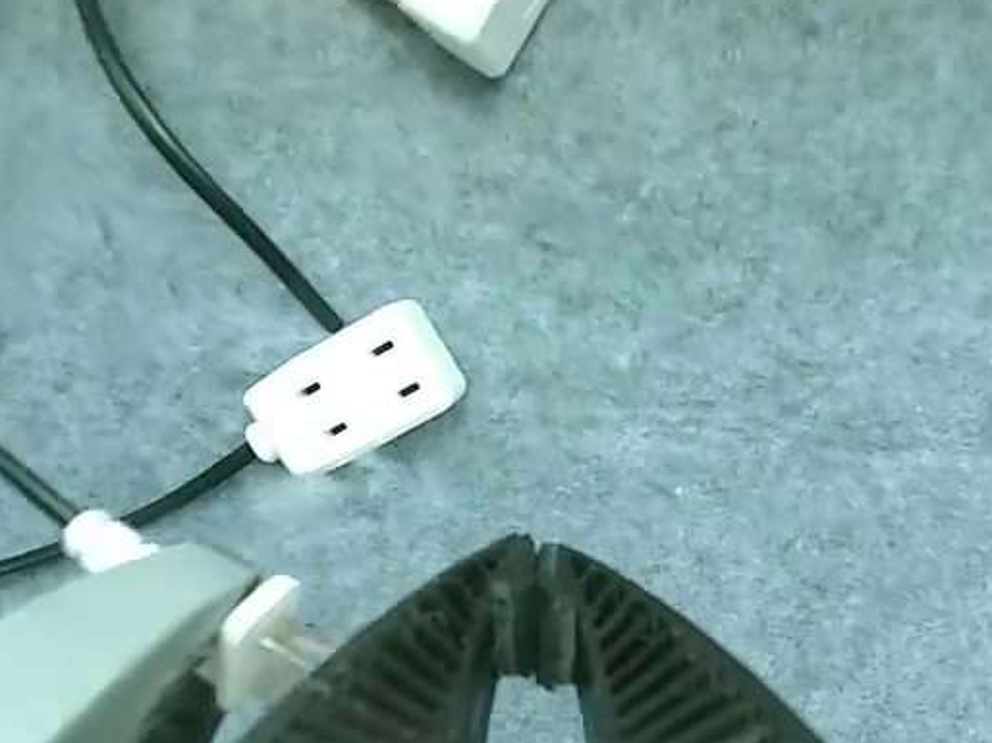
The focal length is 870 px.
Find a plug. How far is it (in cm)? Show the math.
Position in the image: (379, 377)
Edge pixels: (251, 447), (443, 343)
Apparent size = sqrt((443 - 251)^2 + (447 - 343)^2) = 218 px
Physical size: about 5.8 cm
Distance = focal length * physical size / apparent size = 870 * 5.8 / 218 = 23.1 cm
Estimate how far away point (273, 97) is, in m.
0.22
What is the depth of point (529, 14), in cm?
20.8
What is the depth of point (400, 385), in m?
0.21
